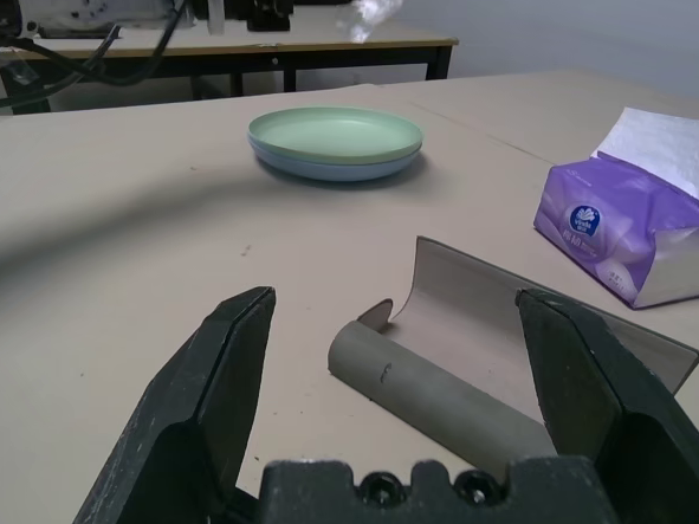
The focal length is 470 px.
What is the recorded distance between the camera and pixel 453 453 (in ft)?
0.707

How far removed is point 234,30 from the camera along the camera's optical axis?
1.245m

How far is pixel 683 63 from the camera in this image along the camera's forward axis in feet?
4.067

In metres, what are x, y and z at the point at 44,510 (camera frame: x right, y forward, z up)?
(-0.118, 0.178, -0.096)

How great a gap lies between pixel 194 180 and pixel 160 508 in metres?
0.403

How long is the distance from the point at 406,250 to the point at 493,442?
0.612 feet

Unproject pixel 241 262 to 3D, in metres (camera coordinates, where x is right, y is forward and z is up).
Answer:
(-0.077, 0.333, 0.000)

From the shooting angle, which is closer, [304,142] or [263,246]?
[263,246]

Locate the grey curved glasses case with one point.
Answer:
(496, 355)

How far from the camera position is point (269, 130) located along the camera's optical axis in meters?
0.523

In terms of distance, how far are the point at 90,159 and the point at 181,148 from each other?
3.55 inches

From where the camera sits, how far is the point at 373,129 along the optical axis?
0.561 m

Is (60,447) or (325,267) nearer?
(60,447)

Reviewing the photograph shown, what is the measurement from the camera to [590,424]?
8.5 centimetres

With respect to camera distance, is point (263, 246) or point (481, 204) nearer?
point (263, 246)

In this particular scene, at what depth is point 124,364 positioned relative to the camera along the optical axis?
0.797 ft

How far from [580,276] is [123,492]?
1.165ft

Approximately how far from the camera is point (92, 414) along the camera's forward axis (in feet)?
0.708
